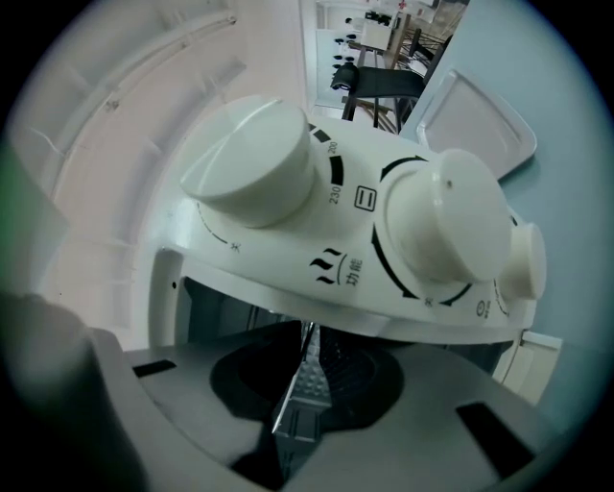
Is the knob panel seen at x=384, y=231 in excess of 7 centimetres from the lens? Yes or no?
no
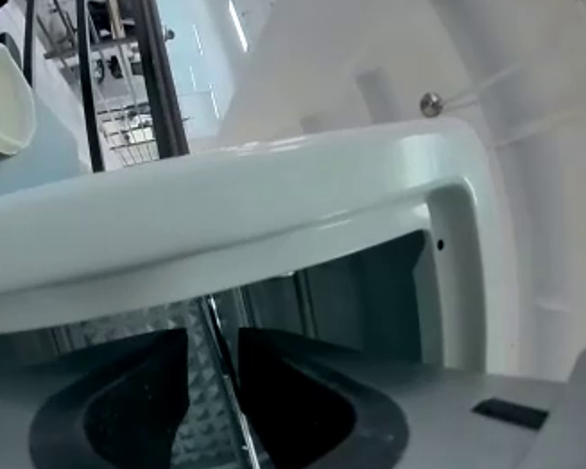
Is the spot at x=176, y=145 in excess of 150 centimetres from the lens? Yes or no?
no
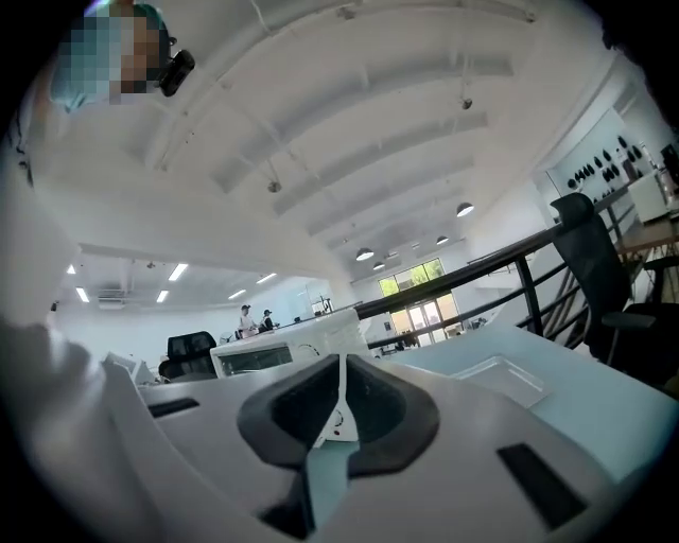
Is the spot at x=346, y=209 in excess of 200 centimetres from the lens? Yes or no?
yes
